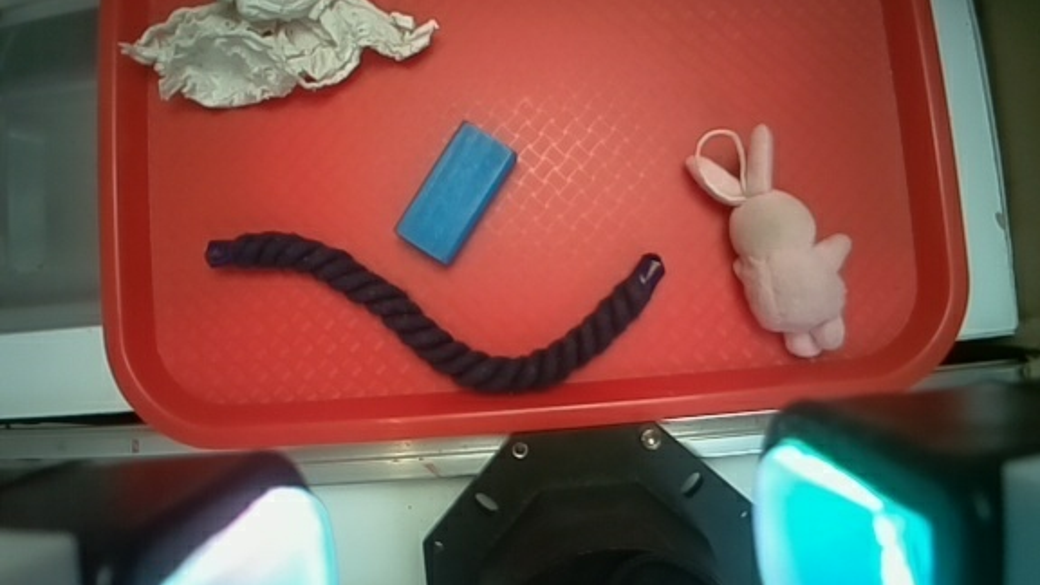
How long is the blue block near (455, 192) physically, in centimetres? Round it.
6

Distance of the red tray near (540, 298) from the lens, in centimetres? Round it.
28

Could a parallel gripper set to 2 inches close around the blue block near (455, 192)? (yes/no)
yes

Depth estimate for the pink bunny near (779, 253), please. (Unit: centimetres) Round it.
26

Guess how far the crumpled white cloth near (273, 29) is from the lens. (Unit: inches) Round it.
11

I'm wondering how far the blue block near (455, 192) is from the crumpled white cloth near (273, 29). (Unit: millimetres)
121

